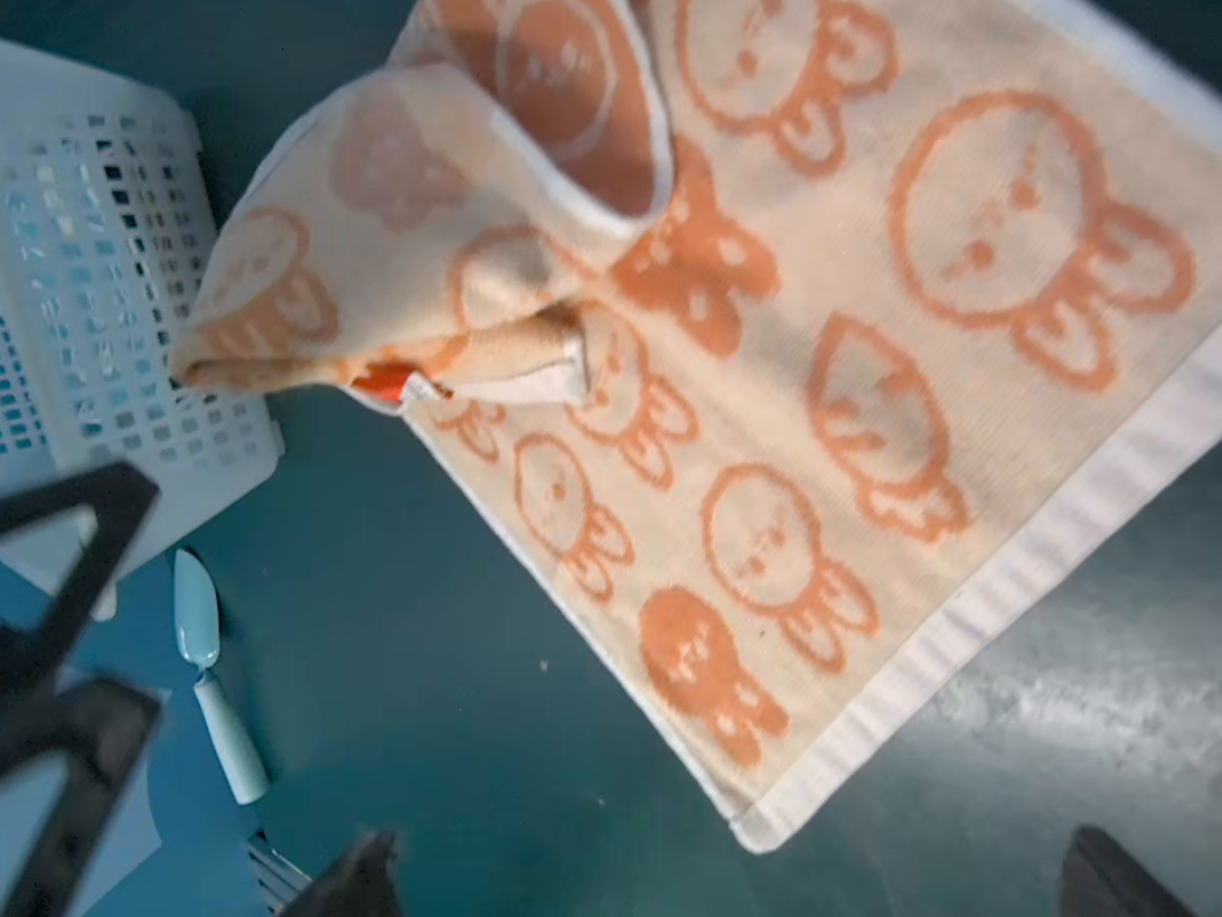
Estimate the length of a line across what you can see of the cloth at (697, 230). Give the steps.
True span ≈ 25.1 cm
Opposite edges: (420, 0), (1087, 554)
Span in the image = √((1087 - 420)² + (554 - 0)²) = 867 px
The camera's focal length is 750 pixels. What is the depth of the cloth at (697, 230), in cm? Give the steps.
Distance from the camera = focal length × true span / span in the image = 750 × 25.1 / 867 = 21.7 cm
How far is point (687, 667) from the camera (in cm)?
27.0
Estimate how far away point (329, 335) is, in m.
0.228
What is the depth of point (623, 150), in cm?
21.9
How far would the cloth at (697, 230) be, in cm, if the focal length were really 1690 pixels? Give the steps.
Distance from the camera = focal length × true span / span in the image = 1690 × 25.1 / 867 = 48.9 cm
